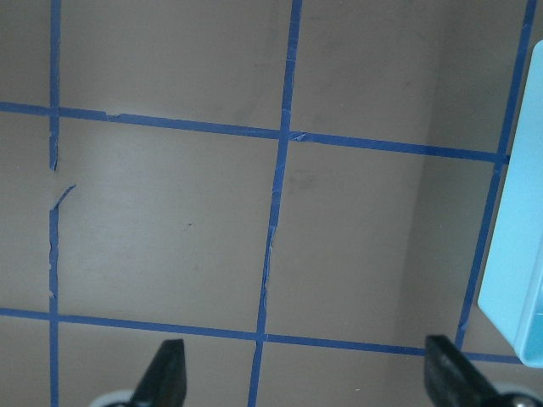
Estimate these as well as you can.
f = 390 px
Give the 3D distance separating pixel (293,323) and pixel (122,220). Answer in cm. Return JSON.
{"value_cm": 23.1}
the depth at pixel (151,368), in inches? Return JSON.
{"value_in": 4.8}
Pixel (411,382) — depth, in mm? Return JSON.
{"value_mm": 484}
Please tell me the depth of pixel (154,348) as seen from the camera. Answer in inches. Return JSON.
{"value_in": 18.6}
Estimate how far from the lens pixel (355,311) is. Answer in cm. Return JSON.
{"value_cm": 46.4}
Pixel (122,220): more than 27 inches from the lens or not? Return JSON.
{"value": false}
